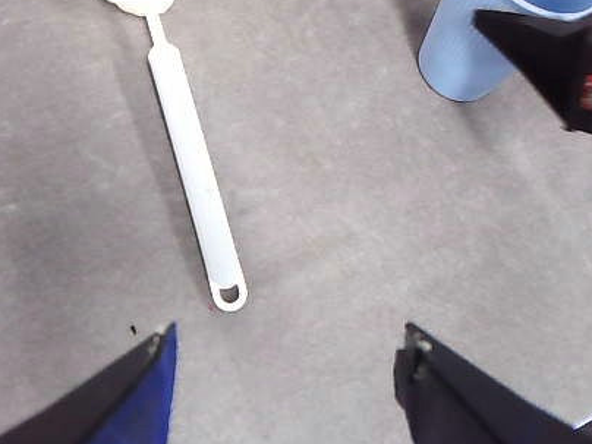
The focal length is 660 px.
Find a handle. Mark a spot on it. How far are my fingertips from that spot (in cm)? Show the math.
Where the fingertips would meet: pixel (294, 373), depth ≈ 12.3 cm
Handle: pixel (214, 238), depth ≈ 37.1 cm
Ahead = object depth - fingertip depth = 37.1 - 12.3 = 24.8 cm
Right of the fingertips ≈ -4.3 cm
Down from the fingertips ≈ -1.6 cm
Total distance = √(ahead² + right² + down²) = √(24.8² + (-4.3)² + (-1.6)²) = 25.2 cm
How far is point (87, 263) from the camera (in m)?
0.364
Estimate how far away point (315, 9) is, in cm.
47.0
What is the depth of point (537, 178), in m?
0.453
